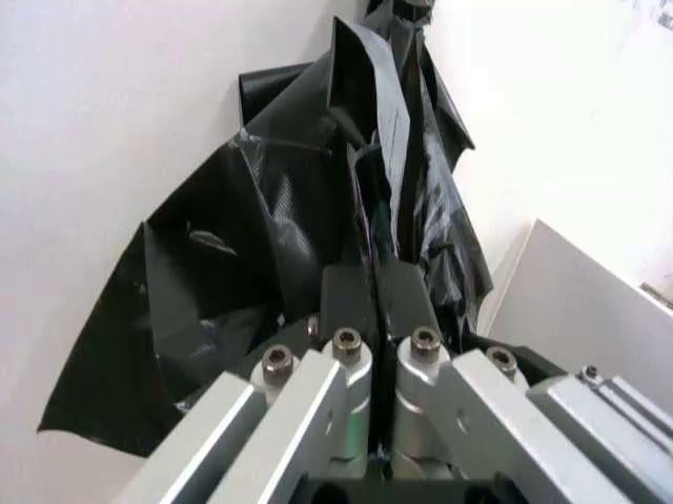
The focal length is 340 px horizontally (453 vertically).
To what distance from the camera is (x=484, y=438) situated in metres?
0.071

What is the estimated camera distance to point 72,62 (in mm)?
238

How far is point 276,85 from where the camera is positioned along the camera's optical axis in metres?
0.286

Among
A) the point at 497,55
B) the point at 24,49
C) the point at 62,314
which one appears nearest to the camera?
the point at 24,49

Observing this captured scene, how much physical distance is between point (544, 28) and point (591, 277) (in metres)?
0.269

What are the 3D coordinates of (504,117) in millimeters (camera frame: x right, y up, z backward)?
(234, 141, -469)

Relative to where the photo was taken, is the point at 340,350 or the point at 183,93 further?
the point at 183,93

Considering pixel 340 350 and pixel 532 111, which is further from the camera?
pixel 532 111

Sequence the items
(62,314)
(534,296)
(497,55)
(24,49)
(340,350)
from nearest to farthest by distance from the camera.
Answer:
(340,350), (24,49), (62,314), (497,55), (534,296)

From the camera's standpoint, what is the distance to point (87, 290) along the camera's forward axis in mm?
306

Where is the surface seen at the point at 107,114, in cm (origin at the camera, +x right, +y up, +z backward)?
(-17.5, 8.0, -26.0)

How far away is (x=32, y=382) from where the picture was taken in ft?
1.026

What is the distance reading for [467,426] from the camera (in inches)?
2.99

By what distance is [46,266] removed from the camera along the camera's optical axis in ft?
0.932

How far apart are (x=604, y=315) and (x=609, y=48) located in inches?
12.27

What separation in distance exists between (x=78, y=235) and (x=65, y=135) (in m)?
0.065

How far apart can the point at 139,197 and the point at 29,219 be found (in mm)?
78

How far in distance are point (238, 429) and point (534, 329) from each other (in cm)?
60.6

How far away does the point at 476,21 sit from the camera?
38.9cm

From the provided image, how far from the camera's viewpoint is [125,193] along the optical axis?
0.289m

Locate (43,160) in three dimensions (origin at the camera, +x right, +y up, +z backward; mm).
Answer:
(-219, 53, -253)

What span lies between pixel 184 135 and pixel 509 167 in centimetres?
44.9
